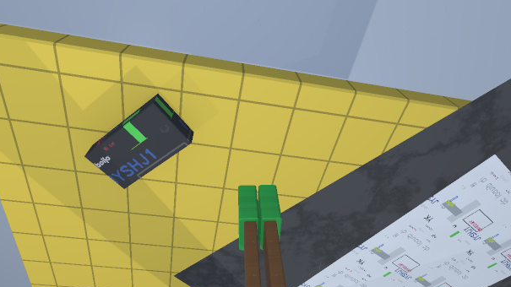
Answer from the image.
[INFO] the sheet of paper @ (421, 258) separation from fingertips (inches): 13.0
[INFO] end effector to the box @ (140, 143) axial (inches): 4.1
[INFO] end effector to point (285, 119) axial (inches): 5.0
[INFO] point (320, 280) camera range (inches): 16.3
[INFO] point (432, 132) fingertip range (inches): 8.4
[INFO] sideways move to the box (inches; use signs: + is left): +3.5
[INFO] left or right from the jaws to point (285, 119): right
